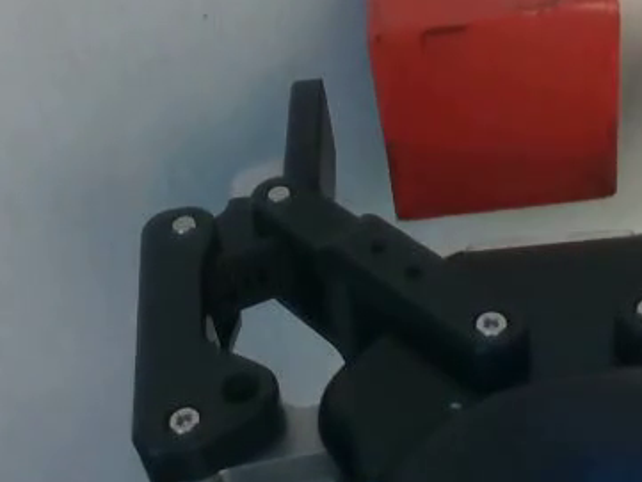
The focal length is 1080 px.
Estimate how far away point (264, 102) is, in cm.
28.2
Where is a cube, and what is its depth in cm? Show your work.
Location: (493, 4)
Opposite edges: (374, 76), (617, 43)
Apparent span = sqrt((617 - 374)**2 + (76 - 43)**2) = 245 px
Actual span ~ 4.8 cm
Distance from the camera = focal length * actual span / apparent span = 1080 * 4.8 / 245 = 21.2 cm
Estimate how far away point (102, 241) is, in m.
0.313
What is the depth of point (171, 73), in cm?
27.7
